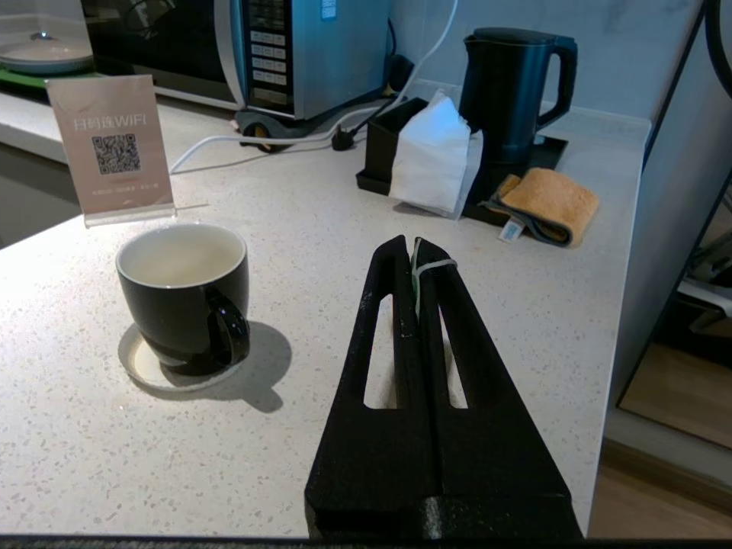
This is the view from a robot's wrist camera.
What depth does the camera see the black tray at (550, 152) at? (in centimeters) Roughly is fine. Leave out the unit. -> 80
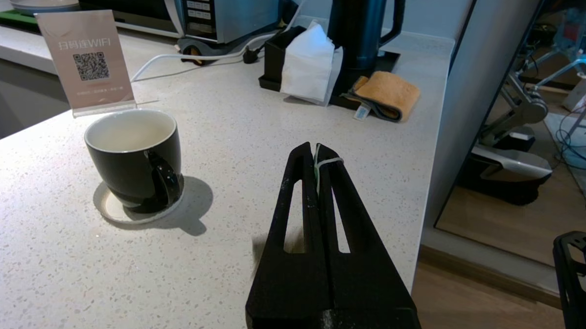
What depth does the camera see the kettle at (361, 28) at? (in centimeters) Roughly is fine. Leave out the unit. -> 71
